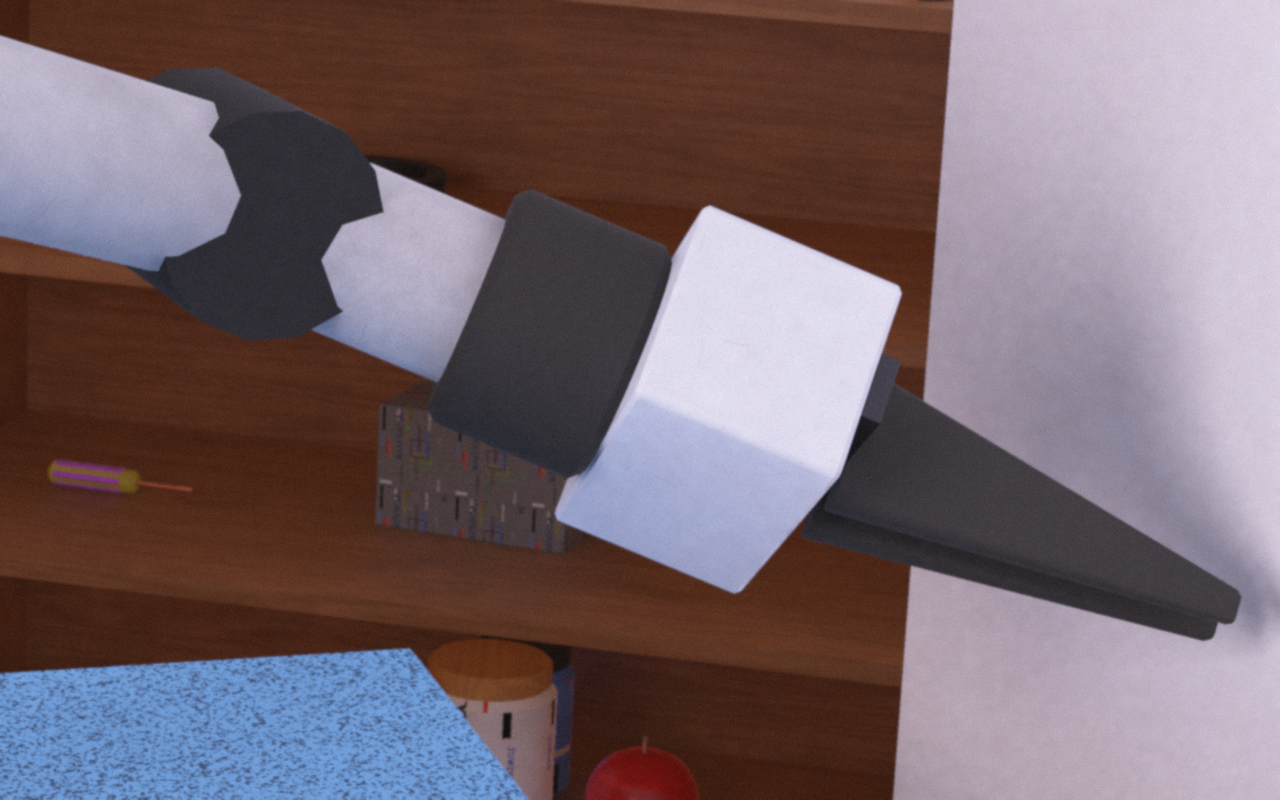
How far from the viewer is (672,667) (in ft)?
7.41

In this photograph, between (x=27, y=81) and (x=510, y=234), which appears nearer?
(x=27, y=81)

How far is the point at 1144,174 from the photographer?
101.1cm

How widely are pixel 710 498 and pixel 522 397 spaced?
5.9cm

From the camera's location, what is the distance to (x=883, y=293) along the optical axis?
2.895 ft

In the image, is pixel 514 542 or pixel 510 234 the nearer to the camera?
pixel 510 234

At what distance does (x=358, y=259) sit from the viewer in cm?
88.2

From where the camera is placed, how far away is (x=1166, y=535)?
1.01m

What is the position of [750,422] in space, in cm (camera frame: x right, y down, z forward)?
(2.8, 0.6, 85.9)

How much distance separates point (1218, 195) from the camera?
3.177ft

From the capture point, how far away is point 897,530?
0.90 meters

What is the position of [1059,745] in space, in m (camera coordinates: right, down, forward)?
(0.136, 0.112, 1.081)

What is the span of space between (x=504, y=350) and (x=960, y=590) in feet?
1.05

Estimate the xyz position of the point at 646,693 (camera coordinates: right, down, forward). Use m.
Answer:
(0.004, 0.199, 2.269)

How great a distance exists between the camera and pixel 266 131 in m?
0.86

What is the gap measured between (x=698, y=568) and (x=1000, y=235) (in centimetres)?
22.3

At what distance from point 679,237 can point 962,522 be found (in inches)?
47.13

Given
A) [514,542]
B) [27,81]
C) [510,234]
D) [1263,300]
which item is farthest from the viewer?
[514,542]

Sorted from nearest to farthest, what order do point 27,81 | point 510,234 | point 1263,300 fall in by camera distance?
point 27,81
point 510,234
point 1263,300

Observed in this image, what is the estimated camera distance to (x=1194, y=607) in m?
0.92

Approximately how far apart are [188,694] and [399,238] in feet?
0.80

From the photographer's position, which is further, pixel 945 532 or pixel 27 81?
pixel 945 532

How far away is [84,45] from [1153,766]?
1.38 m
